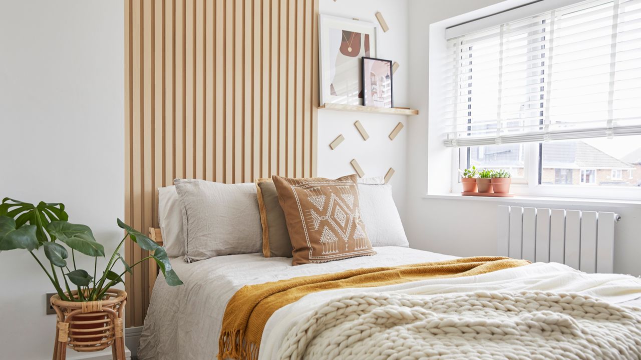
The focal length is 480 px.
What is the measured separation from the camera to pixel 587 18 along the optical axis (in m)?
2.67

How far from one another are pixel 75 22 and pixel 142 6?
62cm

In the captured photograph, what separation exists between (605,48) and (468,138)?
0.95 meters

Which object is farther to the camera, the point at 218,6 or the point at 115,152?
the point at 218,6

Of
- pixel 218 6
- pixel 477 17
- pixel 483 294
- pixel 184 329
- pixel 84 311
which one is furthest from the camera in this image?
pixel 477 17

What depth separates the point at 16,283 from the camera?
1.81 metres

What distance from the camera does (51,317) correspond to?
1874 millimetres

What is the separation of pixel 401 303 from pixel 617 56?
2100mm

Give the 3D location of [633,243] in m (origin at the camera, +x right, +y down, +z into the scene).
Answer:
(1.51, 0.31, 2.31)

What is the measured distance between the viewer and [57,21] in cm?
188

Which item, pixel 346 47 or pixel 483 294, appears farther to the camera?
pixel 346 47

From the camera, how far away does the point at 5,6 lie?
1.78 metres

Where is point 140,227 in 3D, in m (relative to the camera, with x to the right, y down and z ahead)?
(-0.93, 0.24, 2.48)

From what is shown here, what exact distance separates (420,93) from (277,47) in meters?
1.09

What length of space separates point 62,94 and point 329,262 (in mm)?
1295

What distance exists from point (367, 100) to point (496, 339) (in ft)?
7.49

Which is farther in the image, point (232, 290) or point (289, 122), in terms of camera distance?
point (289, 122)

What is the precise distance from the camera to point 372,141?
3277mm

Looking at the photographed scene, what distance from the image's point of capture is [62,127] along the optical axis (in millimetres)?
1893

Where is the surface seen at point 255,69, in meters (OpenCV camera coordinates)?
(-0.38, -0.65, 2.79)

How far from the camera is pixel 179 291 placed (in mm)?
2027

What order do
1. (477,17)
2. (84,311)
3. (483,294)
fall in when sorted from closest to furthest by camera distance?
(483,294) < (84,311) < (477,17)

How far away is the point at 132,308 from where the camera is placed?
8.11 feet
